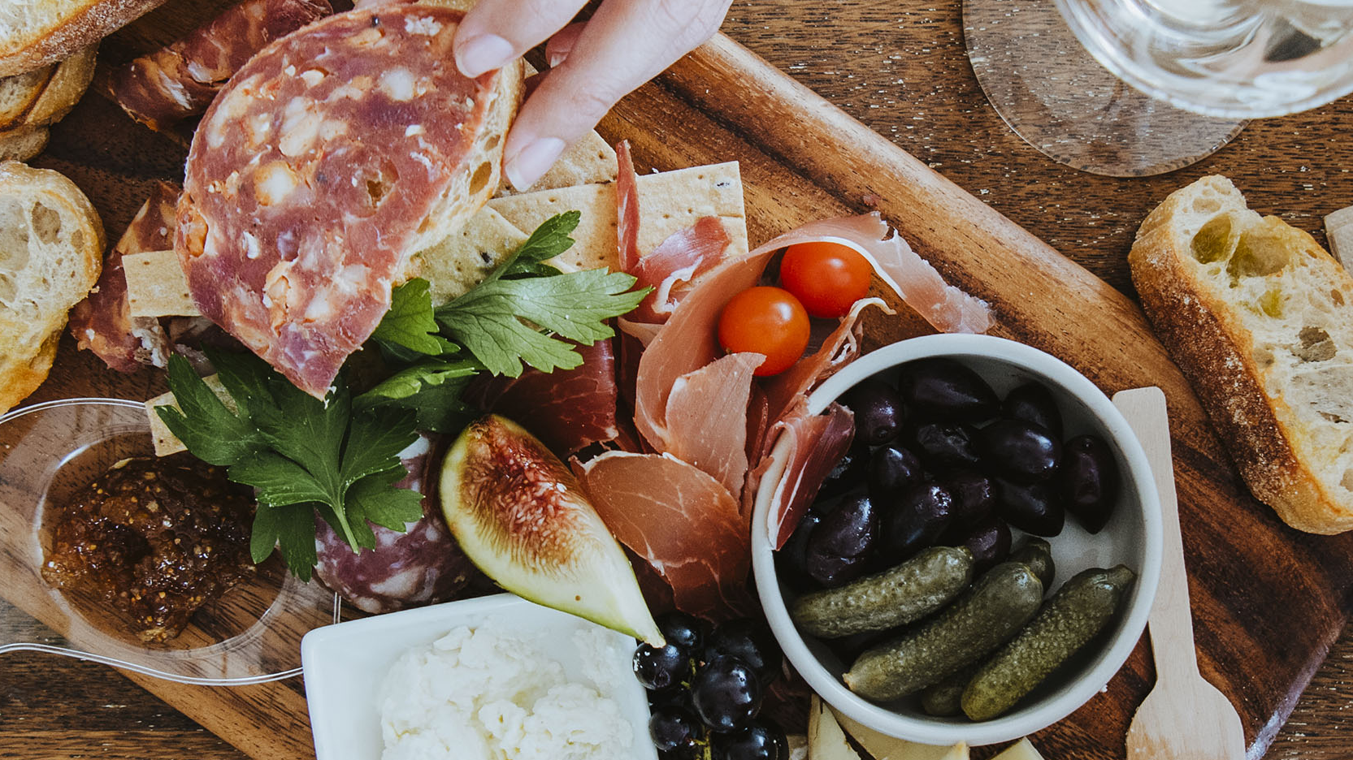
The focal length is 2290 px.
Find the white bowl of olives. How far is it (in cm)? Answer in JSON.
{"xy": [960, 541], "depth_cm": 51.1}
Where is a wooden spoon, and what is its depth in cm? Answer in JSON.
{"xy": [1184, 697], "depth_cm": 54.1}
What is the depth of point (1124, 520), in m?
0.514
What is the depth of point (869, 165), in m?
0.549
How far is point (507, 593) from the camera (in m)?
0.515
